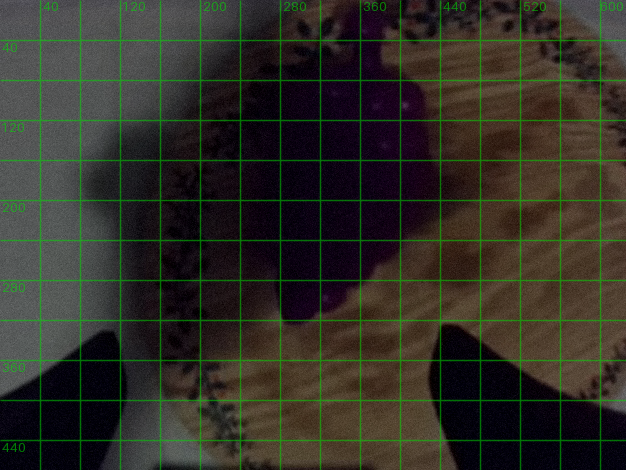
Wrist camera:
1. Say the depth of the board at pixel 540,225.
23.5 centimetres
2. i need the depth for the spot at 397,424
25.3 centimetres
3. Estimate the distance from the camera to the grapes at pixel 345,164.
16.8 centimetres
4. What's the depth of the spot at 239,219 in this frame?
21.0 centimetres
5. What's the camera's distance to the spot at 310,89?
16.6 centimetres
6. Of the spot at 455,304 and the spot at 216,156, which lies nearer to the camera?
the spot at 216,156
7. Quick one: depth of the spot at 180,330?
21.7 centimetres
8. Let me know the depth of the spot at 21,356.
21.9 centimetres
